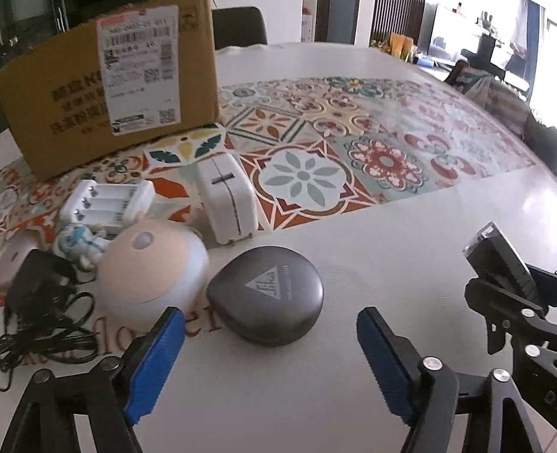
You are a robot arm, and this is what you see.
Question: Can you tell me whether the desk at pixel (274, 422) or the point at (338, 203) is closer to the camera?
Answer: The desk at pixel (274, 422).

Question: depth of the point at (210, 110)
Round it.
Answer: ~26 centimeters.

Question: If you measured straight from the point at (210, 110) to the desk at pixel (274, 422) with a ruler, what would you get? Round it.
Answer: ~28 centimeters.

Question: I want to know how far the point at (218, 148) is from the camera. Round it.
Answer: ~25 centimeters.

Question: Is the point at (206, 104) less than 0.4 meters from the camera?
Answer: Yes.

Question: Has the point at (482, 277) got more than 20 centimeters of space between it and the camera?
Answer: No.

